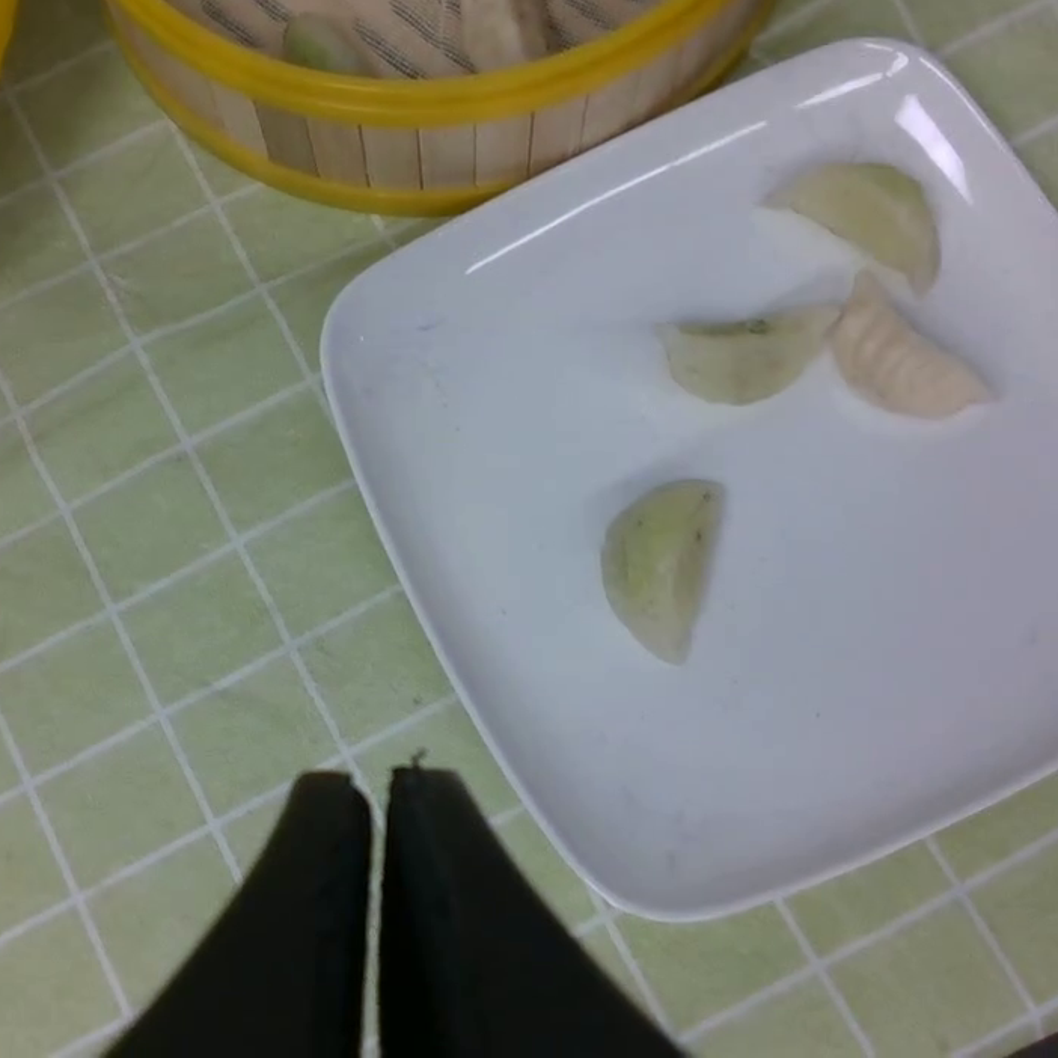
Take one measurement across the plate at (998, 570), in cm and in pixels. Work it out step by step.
True size ≈ 23.8 cm
Opposite edges: (615, 140), (973, 811)
Apparent size = √((973 − 615)² + (811 − 140)²) = 761 px
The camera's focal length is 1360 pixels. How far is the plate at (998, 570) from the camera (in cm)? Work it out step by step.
Distance from the camera = focal length × true size ÷ apparent size = 1360 × 23.8 ÷ 761 = 42.5 cm
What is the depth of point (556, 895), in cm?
41.2
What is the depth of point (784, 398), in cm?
43.9
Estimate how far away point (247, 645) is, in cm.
44.1
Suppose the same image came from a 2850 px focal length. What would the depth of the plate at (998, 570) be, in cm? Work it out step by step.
Distance from the camera = focal length × true size ÷ apparent size = 2850 × 23.8 ÷ 761 = 89.1 cm
